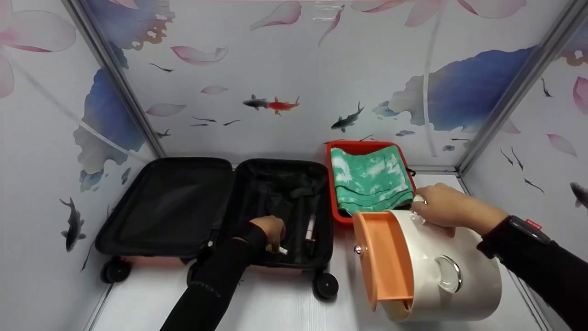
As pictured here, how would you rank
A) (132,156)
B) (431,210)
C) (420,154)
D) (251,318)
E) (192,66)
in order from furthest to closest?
1. (420,154)
2. (132,156)
3. (192,66)
4. (251,318)
5. (431,210)

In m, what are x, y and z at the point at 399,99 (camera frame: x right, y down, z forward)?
(0.360, -0.214, 0.799)

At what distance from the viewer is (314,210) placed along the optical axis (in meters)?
0.819

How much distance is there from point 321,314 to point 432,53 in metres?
0.763

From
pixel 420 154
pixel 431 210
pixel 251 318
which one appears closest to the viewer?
pixel 431 210

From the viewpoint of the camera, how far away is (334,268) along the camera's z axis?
70.8 centimetres

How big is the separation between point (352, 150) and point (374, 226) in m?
0.376

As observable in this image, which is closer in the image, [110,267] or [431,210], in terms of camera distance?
[431,210]

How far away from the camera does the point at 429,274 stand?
17.93 inches

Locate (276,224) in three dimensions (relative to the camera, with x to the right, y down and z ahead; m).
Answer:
(-0.035, 0.156, 0.640)

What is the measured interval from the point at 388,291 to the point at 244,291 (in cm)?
37.0

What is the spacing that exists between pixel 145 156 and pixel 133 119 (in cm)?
14.1

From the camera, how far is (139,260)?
733 millimetres

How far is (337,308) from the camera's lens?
2.080 feet

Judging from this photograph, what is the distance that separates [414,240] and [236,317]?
46.6cm

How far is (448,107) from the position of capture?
0.808m

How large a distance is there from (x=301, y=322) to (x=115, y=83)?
0.854 meters

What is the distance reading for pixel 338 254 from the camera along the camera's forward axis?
0.734m

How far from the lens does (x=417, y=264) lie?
18.13 inches

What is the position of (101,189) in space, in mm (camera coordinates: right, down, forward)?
(-560, 73, 726)

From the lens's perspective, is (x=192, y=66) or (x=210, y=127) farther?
(x=210, y=127)

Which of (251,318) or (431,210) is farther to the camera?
(251,318)

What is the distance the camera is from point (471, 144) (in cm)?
90.0
